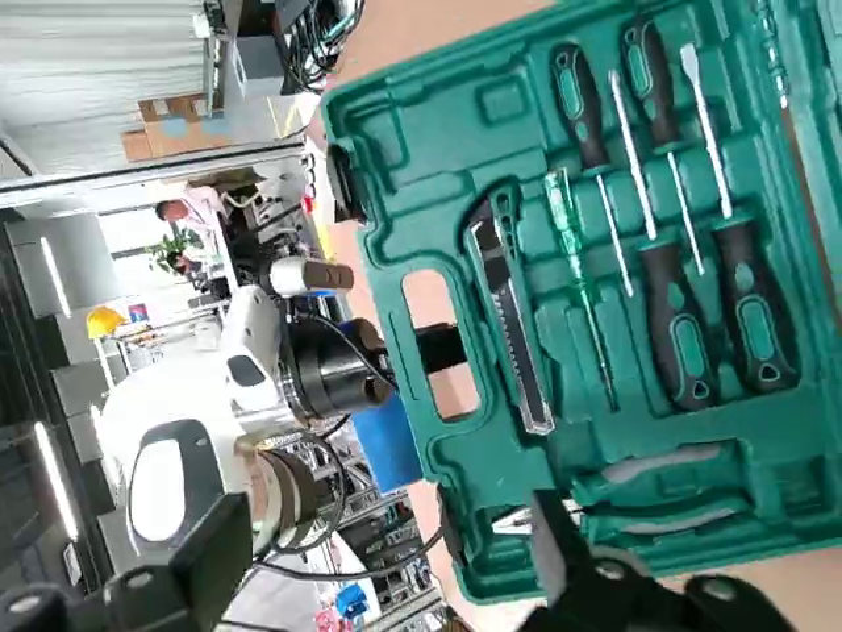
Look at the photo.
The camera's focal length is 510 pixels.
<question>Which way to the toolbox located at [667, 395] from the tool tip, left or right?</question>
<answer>right</answer>
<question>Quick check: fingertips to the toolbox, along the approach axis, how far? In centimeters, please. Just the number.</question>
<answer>14.7</answer>
